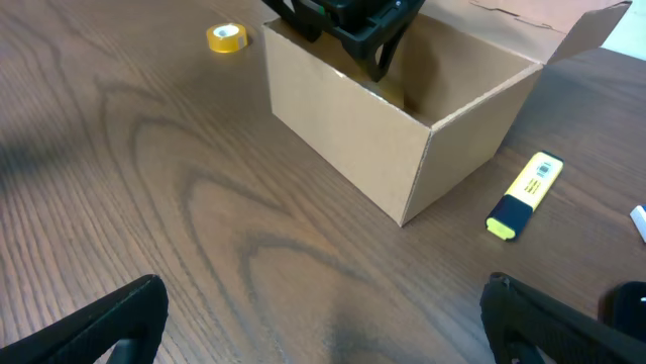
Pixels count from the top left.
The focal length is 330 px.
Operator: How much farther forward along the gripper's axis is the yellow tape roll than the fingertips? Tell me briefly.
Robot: Still 42.2 centimeters.
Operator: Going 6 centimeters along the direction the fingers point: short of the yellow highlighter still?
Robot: Yes.
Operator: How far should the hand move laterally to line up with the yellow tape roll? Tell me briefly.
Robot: Around 13.4 centimeters to the left.
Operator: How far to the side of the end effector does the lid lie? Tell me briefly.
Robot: Probably 16.9 centimeters to the right.
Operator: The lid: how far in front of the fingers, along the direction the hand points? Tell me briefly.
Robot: About 19.9 centimeters.
